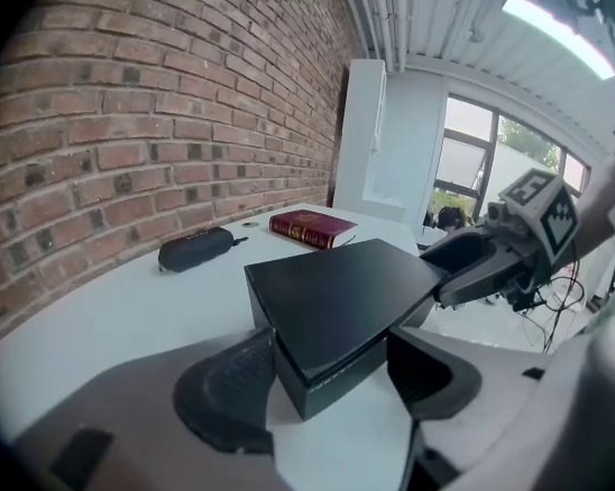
The distance from the camera to the surface at (185, 296) is 242 millimetres.
The distance from the camera to the surface at (429, 138) is 1681 millimetres.
The distance from the camera to the surface at (382, 99) is 1053 millimetres.
The distance from the camera to the surface at (391, 325) is 94 millimetres.
The distance from the camera to the surface at (379, 154) is 2001 millimetres.
